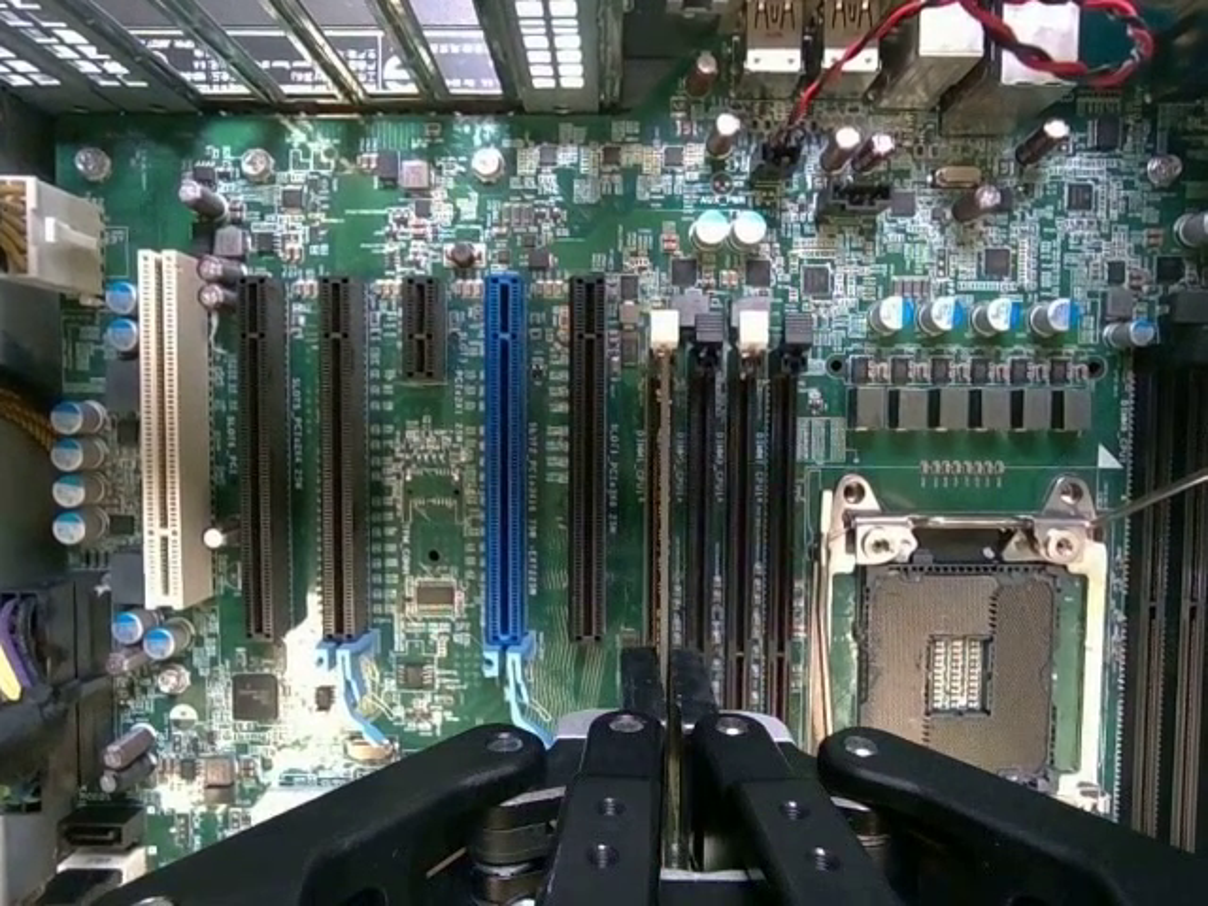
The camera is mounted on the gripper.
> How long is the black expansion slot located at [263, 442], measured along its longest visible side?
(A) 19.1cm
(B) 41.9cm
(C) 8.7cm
C
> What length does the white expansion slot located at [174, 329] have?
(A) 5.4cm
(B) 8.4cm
B
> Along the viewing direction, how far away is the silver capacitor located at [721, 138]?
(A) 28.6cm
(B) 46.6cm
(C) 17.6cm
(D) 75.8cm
C
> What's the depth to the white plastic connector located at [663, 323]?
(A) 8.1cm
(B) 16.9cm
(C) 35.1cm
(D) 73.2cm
B
